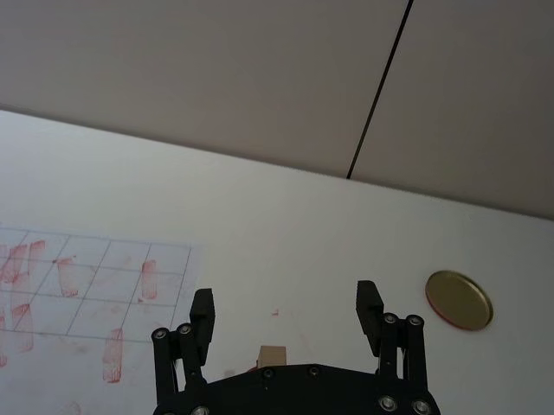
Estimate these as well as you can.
Answer this for the image: point (15, 391) closer to the camera than point (293, 194)? (yes/no)
=> Yes
Is point (139, 41) more remote from the camera than point (106, 103)? (yes/no)
=> No
depth from camera for point (173, 121)
Use centimeters. Just the number.
=> 45.3
Are the camera and point (149, 170) separated by more than 29 centimeters? (yes/no)
=> Yes
Using depth, how far is point (15, 391) from point (149, 170)? Use centimeters. Just the number.
=> 25.0
What is the distance between the camera and point (487, 138)? Use centimeters. Just the number.
=> 40.7
